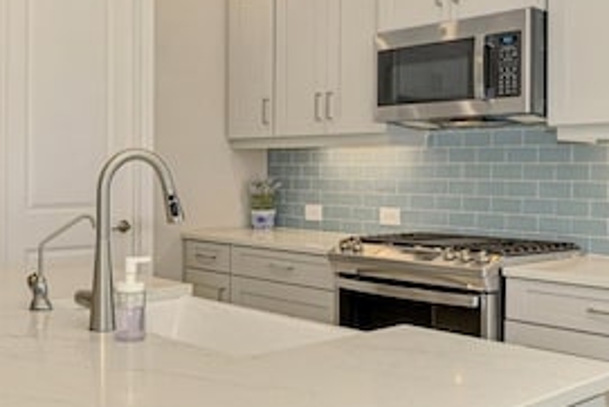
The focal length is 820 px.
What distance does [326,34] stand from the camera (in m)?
4.06

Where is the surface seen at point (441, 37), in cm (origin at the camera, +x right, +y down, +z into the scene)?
(55, -69, 344)

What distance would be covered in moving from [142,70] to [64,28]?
18.6 inches

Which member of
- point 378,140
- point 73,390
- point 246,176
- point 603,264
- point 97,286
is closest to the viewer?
point 73,390

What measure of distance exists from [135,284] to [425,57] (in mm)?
2190

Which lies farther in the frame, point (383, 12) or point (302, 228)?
point (302, 228)

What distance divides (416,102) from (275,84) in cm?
104

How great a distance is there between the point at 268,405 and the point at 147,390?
0.20 metres

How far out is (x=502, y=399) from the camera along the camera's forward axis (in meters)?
1.31

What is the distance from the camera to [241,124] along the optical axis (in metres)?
4.51

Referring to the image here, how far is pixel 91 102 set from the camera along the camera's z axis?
397cm

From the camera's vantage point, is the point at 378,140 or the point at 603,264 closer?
the point at 603,264

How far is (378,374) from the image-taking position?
1418 millimetres

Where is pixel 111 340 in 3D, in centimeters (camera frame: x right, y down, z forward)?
(-39, 27, 162)

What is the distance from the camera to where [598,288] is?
2.80 m

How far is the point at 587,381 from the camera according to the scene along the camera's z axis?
1.44 metres

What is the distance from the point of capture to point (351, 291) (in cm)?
348

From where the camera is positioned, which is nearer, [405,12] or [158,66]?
[405,12]

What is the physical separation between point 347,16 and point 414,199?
945 millimetres

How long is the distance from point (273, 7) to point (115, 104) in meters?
0.99

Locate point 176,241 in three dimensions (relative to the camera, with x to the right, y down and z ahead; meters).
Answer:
(-0.70, 0.21, 4.39)

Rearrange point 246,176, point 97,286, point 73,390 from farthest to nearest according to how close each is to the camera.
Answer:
point 246,176 → point 97,286 → point 73,390

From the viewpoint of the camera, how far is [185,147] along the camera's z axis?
4365mm
